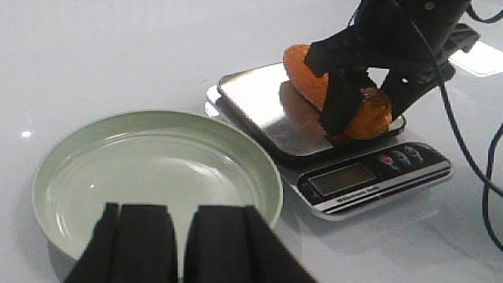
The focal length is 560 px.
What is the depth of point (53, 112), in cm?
57.4
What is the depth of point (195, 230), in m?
0.105
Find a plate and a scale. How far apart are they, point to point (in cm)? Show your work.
Plate: at (179, 160), depth ≈ 50.3 cm
Scale: at (339, 181), depth ≈ 46.1 cm
Gap across the image ≈ 13.2 cm
Depth gap = 50.3 − 46.1 = 4.2 cm
Straight-line distance = √(gap across the image² + depth gap²) = √(13.2² + 4.2²) = 13.9 cm
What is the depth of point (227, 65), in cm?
66.4
